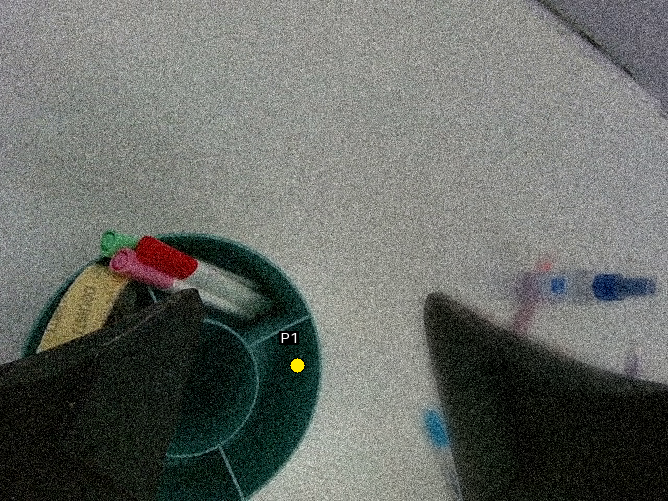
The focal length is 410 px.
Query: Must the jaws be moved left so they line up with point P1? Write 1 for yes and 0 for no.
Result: 1
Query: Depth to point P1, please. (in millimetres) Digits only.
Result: 262
